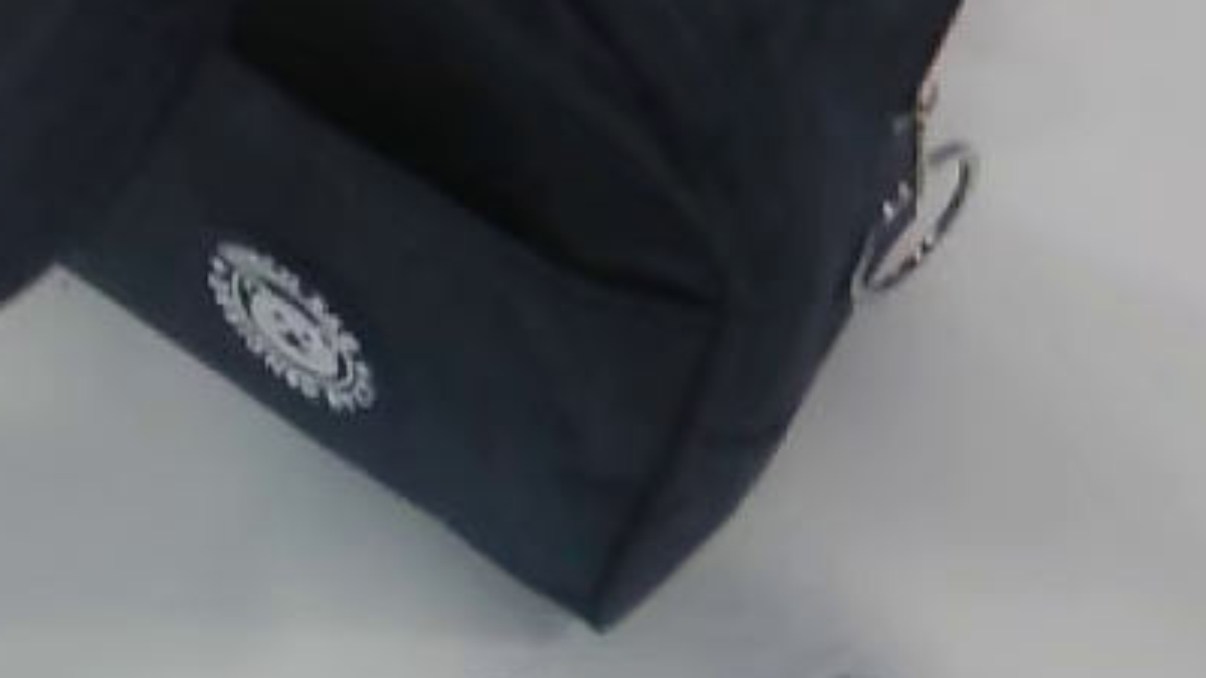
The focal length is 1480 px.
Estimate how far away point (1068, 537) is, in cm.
29.8
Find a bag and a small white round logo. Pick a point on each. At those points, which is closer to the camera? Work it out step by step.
Bag: pixel (459, 70), depth ≈ 16.5 cm
Small white round logo: pixel (290, 329), depth ≈ 24.9 cm
Comparison: 16.5 < 24.9
Closer to the camera: bag
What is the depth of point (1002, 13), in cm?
33.8
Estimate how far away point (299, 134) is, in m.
0.194
